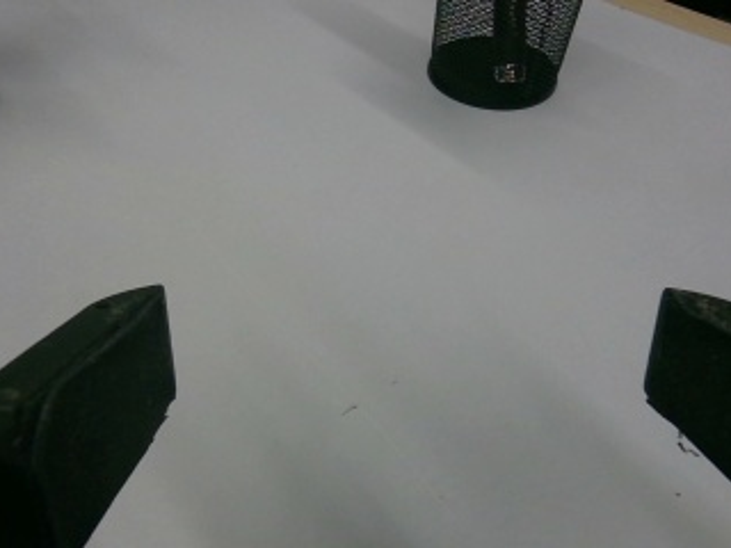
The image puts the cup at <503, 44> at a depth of 0.27 metres.
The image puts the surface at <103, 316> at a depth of 0.08 metres.
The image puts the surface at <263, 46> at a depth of 0.35 metres.
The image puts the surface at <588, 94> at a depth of 0.31 metres.
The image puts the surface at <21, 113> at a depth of 0.29 metres.
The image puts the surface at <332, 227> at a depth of 0.24 metres.
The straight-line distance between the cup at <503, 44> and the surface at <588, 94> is 0.08 metres.
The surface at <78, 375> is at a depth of 0.06 metres.
